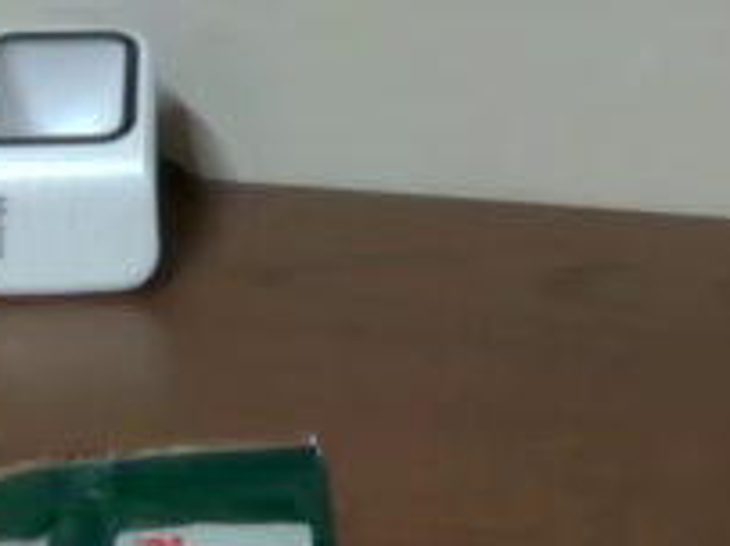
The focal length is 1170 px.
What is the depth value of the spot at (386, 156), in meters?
approx. 0.628 m

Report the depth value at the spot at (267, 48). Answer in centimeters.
approx. 61.2 cm

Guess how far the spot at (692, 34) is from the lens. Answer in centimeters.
approx. 57.2 cm

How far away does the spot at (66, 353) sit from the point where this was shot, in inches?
approx. 19.1 in

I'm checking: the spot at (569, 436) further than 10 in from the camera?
yes

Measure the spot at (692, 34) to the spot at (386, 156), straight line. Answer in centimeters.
approx. 16.7 cm

